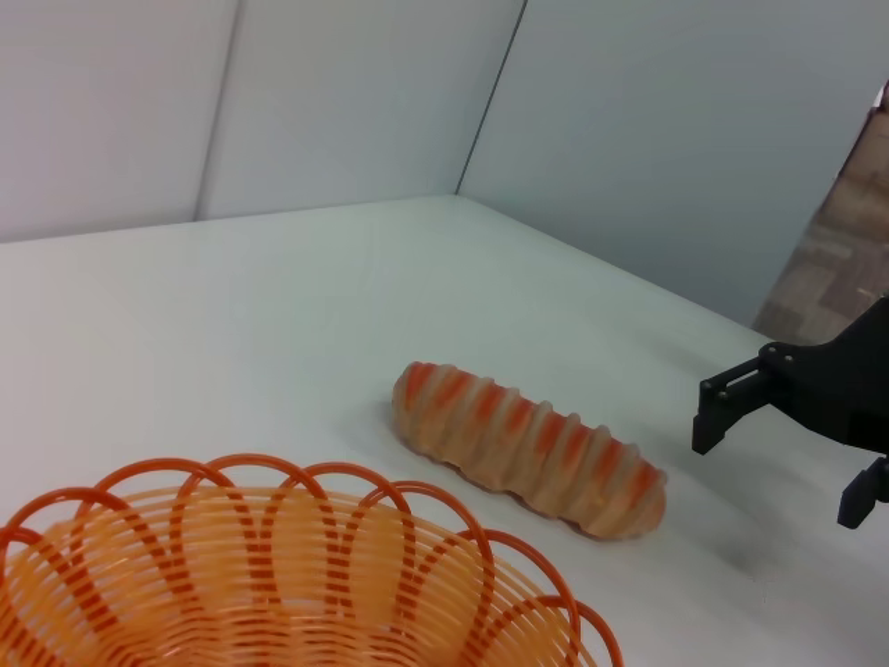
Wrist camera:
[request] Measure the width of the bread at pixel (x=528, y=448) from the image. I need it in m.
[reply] 0.046 m.
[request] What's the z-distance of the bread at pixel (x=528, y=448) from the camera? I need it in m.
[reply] 0.377 m.
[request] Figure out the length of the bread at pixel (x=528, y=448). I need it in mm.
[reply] 135 mm.
